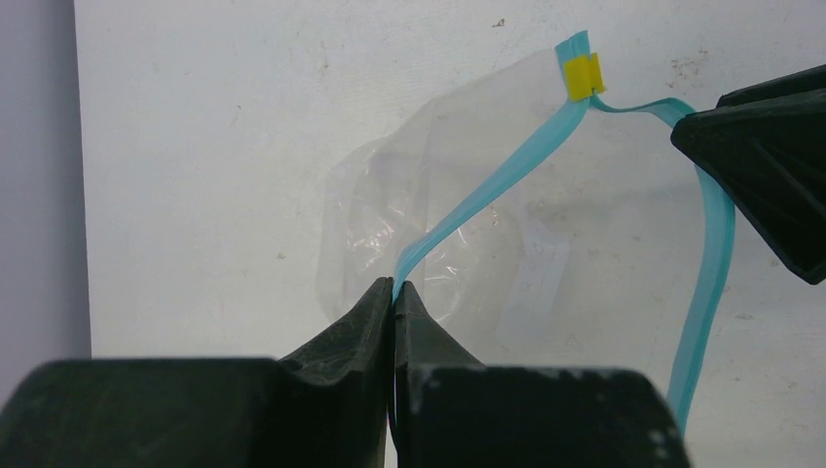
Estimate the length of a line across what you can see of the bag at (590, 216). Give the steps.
Real size ≈ 30.2 cm
Edge pixels: (365, 146), (729, 260)
Size in the image = √((729 − 365)² + (260 − 146)²) = 381 px
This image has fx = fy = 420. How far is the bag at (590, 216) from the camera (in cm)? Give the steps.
Distance from the camera = focal length × real size ÷ size in the image = 420 × 30.2 ÷ 381 = 33.3 cm
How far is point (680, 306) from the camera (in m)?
0.32
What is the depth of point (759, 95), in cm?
17.2
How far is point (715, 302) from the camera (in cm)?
31.0
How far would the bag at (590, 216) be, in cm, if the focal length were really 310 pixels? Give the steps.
Distance from the camera = focal length × real size ÷ size in the image = 310 × 30.2 ÷ 381 = 24.6 cm
